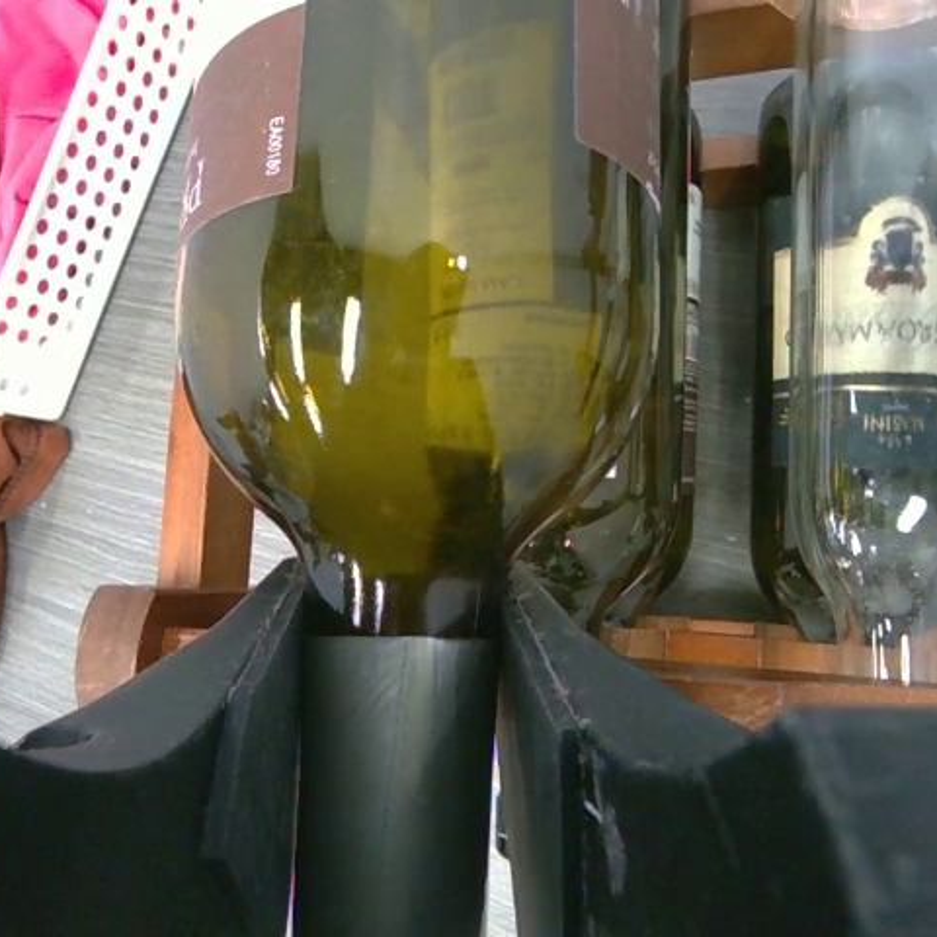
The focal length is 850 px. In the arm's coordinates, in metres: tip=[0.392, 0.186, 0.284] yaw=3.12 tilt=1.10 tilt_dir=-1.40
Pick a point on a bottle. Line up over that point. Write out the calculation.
Bottle: pixel (418, 282)
Going straight down, the gripper lands at: (400, 581)
Error right in the picture ≈ 0.020 m
Error up in the picture ≈ 0.034 m
Picture right, in the arm's axes = (cos(yaw), sin(yaw)) = (cos(3.12), sin(3.12)) = (-1.000, 0.022)
Picture up, in the arm's axes = (-sin(yaw), cos(yaw)) = (-0.022, -1.000)
Move = error right * picture right + error up * picture up = 0.020 * (-1.000, 0.022) + 0.034 * (-0.022, -1.000) = (-0.021, -0.034) m
Goal = tip + move = (0.392, 0.186) + (-0.021, -0.034) = (0.371, 0.152) m
Distance to move = sqrt((-0.021)^2 + (-0.034)^2) = 0.040 m
Lined up before the move (within 0.02 m)? 0.040 >= 0.02, so no
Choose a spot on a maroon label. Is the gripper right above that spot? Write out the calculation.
Maroon label: pixel (246, 92)
Going straight down, the gripper lands at: (400, 581)
Error right in the picture ≈ -0.003 m
Error up in the picture ≈ 0.064 m
Picture right, in the arm's axes = (cos(yaw), sin(yaw)) = (cos(3.12), sin(3.12)) = (-1.000, 0.022)
Picture up, in the arm's axes = (-sin(yaw), cos(yaw)) = (-0.022, -1.000)
Move = error right * picture right + error up * picture up = -0.003 * (-1.000, 0.022) + 0.064 * (-0.022, -1.000) = (0.002, -0.064) m
Goal = tip + move = (0.392, 0.186) + (0.002, -0.064) = (0.394, 0.122) m
Distance to move = sqrt(0.002^2 + (-0.064)^2) = 0.064 m
Lined up (within 0.02 m)? 0.064 >= 0.02, so no
